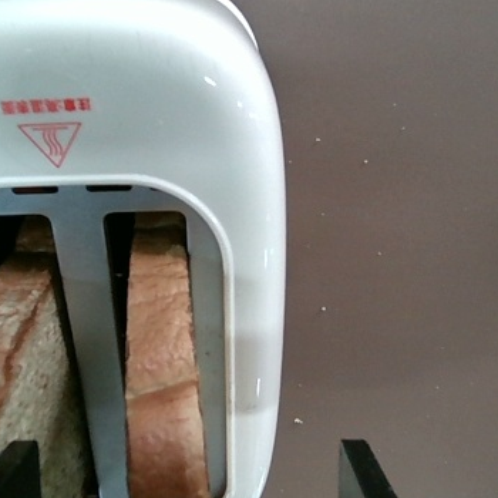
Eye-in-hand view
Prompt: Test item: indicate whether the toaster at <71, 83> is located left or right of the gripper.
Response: I'm going with left.

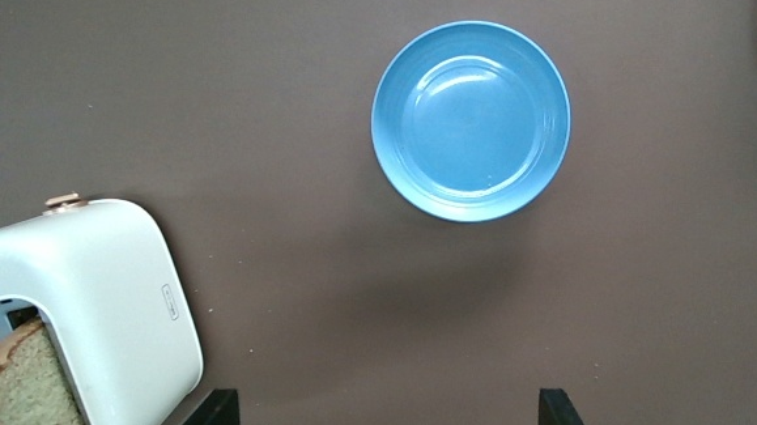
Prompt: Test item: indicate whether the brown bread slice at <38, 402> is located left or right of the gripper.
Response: I'm going with left.

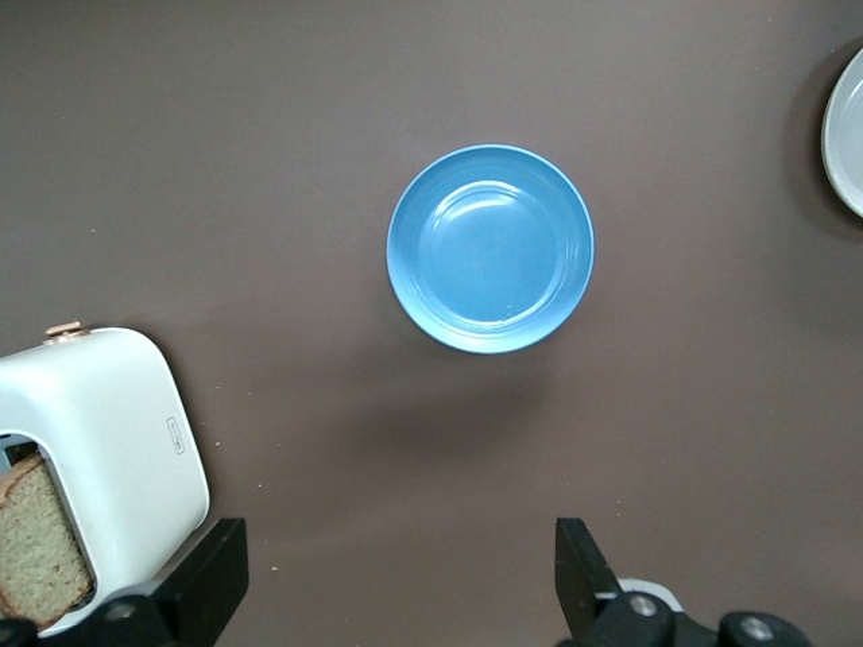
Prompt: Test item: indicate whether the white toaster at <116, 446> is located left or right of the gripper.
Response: I'm going with left.

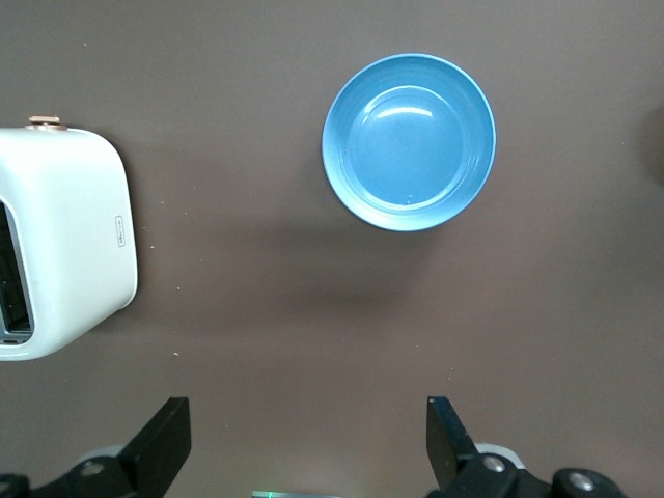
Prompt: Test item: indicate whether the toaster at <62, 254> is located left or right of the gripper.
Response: I'm going with left.

